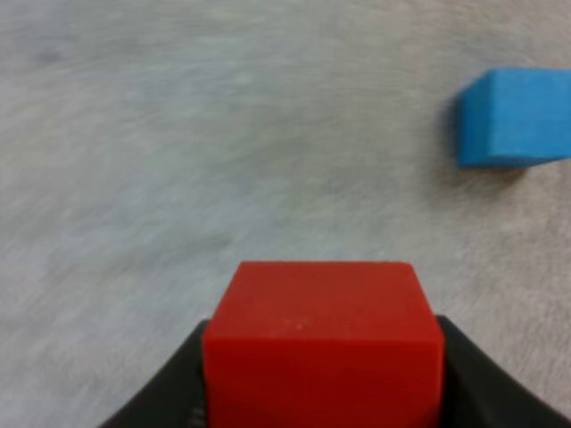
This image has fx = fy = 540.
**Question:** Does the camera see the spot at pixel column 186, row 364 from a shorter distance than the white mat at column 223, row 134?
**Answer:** Yep

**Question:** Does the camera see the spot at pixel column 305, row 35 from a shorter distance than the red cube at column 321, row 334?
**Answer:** Nope

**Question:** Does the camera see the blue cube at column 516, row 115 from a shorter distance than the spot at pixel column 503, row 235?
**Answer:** Yep

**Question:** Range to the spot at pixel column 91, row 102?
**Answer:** 26.7 centimeters

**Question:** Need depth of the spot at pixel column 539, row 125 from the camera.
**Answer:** 24.5 centimeters

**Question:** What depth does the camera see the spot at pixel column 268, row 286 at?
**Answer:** 11.2 centimeters

